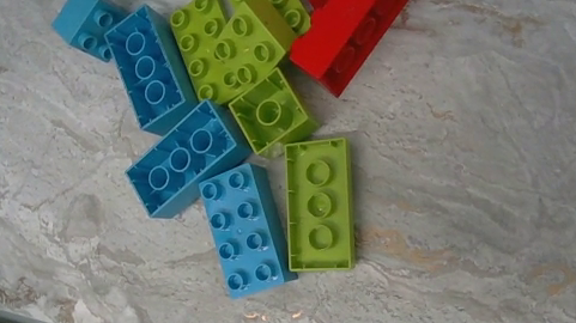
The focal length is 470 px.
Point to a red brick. 351,6
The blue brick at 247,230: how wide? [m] 0.036 m
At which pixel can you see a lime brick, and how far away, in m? 320,203, 0.234 m
